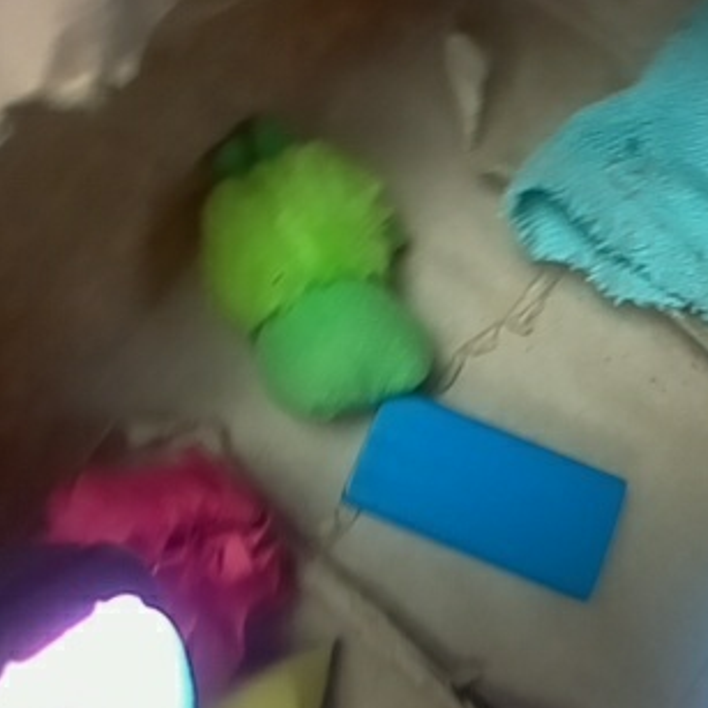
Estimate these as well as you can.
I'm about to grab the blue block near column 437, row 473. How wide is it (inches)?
Best guess: 1.1 inches.
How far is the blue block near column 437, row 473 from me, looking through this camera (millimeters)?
About 178 millimeters.
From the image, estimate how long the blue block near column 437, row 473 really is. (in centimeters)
About 6.1 centimeters, I think.
